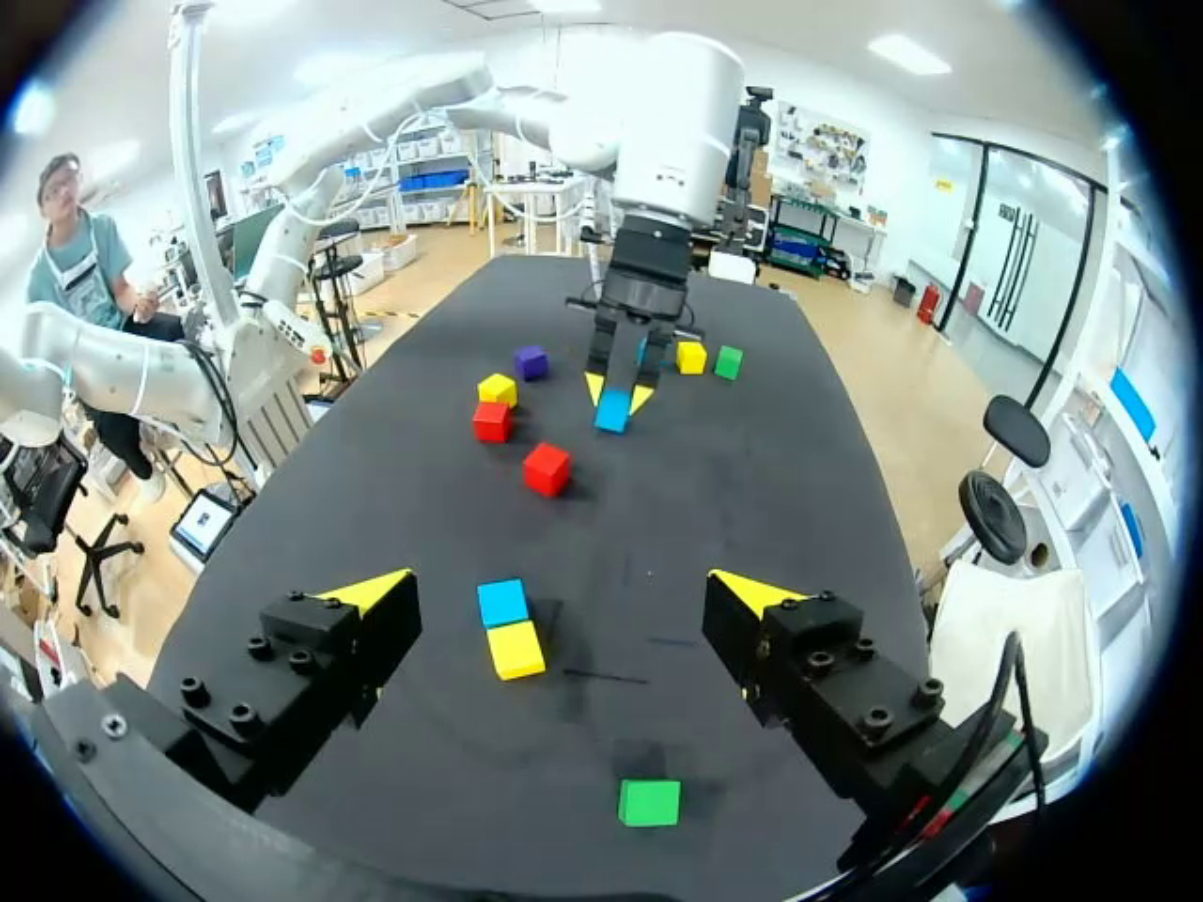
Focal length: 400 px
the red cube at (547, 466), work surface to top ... 30mm
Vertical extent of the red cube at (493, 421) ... 29mm
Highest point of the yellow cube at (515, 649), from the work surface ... 31mm
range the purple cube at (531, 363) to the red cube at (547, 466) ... 173mm
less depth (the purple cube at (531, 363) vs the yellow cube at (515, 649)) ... The yellow cube
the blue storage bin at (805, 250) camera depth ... 3282mm
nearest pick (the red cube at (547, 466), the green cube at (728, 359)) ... The red cube
